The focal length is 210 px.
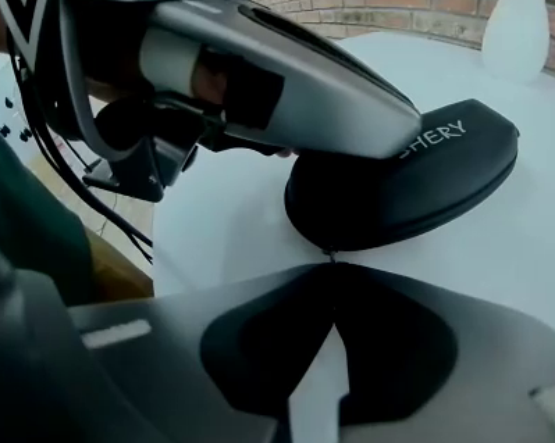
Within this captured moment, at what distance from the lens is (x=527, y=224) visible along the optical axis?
8.0 cm

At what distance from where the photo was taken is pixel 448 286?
9.4 cm

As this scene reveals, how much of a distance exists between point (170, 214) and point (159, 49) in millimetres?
167

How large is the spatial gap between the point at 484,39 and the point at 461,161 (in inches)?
12.10

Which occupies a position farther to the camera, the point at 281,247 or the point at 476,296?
the point at 281,247

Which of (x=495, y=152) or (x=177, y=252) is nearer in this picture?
(x=495, y=152)

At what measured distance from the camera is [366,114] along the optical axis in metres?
0.065

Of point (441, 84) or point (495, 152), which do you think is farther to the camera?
point (441, 84)

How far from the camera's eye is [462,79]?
0.170 metres

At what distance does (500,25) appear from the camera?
9.1cm

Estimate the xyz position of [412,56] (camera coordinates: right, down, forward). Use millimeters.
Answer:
(233, -294, 247)

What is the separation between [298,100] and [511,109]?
0.884 ft

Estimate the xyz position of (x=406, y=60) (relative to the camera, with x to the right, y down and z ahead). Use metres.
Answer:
(0.213, -0.274, 0.243)

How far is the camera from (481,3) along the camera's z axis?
0.123 metres

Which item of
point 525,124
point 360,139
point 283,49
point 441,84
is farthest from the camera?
point 441,84

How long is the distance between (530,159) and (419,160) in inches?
5.92

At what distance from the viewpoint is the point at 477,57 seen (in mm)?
185

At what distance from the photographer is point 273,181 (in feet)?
0.592

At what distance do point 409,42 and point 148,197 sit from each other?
1.810 ft

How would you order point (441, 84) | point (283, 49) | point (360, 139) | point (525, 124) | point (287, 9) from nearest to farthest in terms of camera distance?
point (283, 49) < point (360, 139) < point (525, 124) < point (441, 84) < point (287, 9)

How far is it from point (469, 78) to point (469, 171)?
0.264 m

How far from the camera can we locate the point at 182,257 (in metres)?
0.168

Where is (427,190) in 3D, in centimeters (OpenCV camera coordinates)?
(6.5, -1.1, 7.6)
